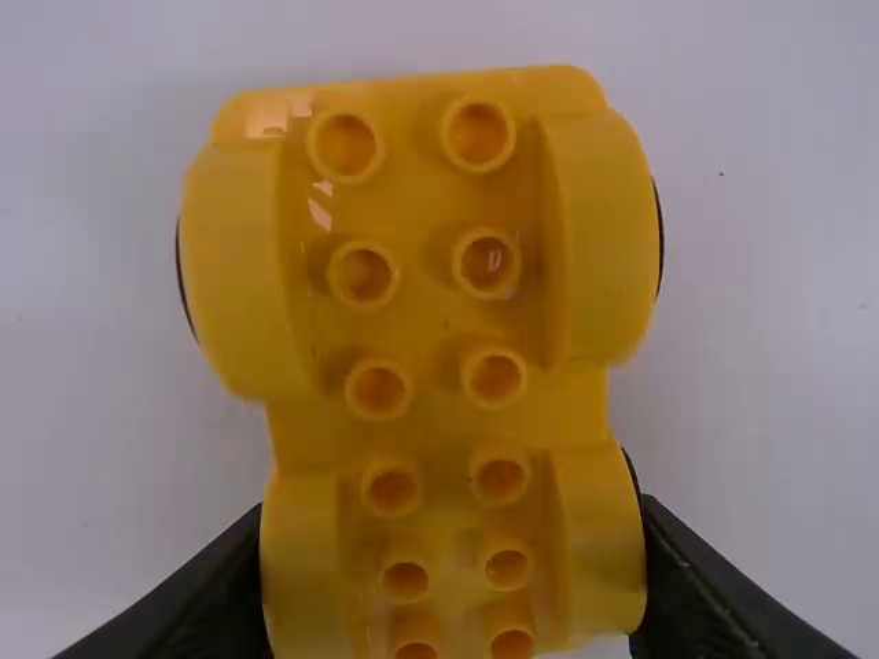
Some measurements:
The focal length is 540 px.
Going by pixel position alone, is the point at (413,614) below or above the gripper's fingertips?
below
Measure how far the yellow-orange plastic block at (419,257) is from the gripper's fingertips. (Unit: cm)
5.1
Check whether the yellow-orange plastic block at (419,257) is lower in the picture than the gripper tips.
no
